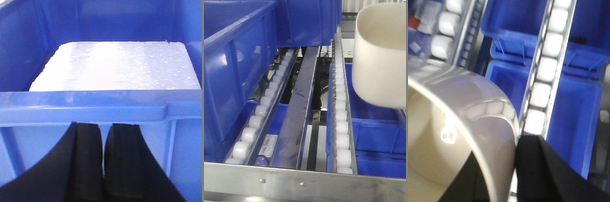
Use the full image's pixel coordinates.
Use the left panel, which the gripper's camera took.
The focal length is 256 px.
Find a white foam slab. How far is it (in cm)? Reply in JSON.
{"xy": [115, 65], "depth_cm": 42.1}
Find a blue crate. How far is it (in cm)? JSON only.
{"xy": [93, 111], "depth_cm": 16.8}
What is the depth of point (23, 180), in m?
0.075
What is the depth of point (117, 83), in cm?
37.0
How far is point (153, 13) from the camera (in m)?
0.585
